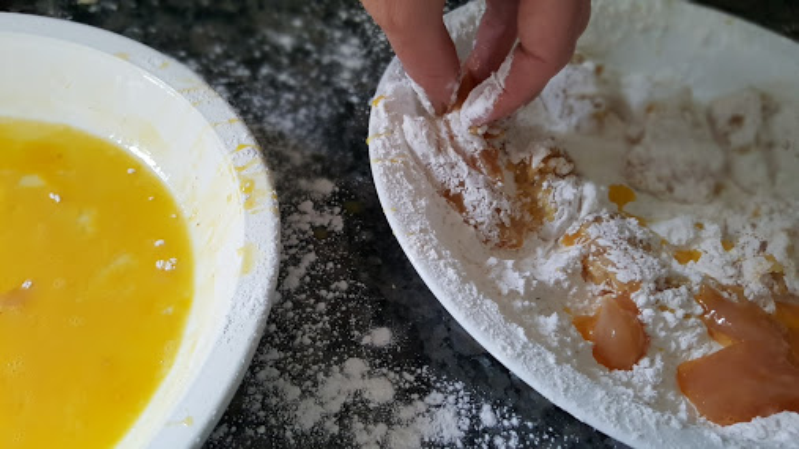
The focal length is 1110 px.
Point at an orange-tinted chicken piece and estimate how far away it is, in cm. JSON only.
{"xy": [615, 333], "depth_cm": 51.7}
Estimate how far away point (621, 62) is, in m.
0.643
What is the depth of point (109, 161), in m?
0.597
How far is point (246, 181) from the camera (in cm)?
53.1
